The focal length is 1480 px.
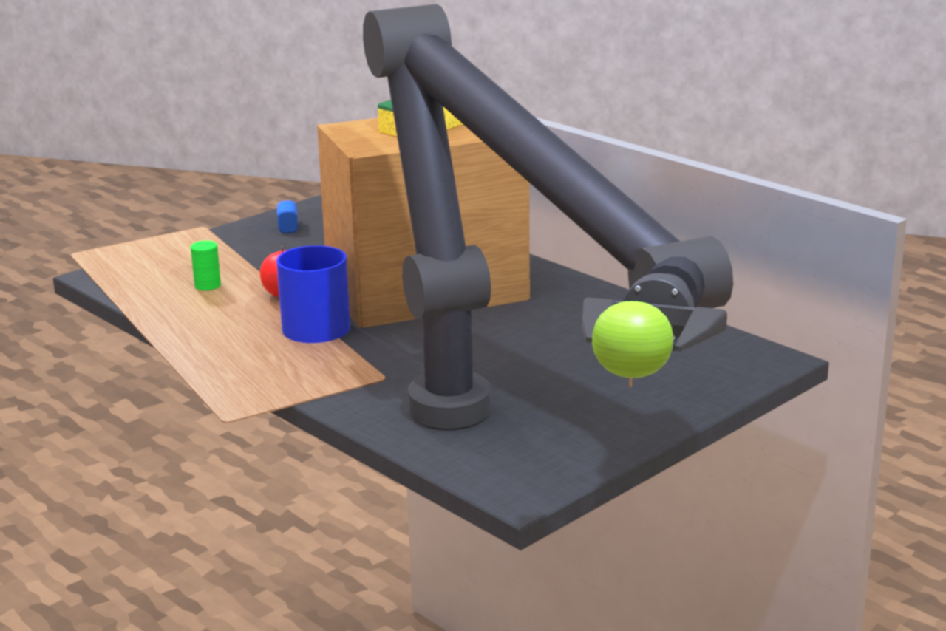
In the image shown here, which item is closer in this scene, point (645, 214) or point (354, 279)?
point (645, 214)

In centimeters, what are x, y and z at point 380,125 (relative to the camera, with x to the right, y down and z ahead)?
(-12.2, -25.2, 195.7)

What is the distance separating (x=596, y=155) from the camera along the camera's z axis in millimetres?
2196

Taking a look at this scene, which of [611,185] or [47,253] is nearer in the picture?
[611,185]

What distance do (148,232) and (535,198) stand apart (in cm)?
283.0

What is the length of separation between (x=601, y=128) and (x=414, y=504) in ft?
7.807

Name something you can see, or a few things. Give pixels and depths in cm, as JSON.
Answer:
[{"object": "mug", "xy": [313, 293], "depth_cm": 189.0}, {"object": "cylinder", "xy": [205, 265], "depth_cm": 206.6}]

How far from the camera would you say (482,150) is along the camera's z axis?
1.926m

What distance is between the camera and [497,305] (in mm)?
2023

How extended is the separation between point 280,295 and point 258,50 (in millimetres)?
3431

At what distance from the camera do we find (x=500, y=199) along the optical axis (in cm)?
196.4

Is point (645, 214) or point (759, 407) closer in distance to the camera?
point (645, 214)

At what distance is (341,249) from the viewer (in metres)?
1.983

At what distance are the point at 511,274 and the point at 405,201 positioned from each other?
0.194m

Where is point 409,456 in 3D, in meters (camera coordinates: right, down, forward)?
(-0.070, 0.158, 1.647)

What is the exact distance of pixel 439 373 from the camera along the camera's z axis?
1.693 metres

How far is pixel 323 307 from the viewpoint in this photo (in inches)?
74.82

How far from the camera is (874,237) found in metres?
1.879
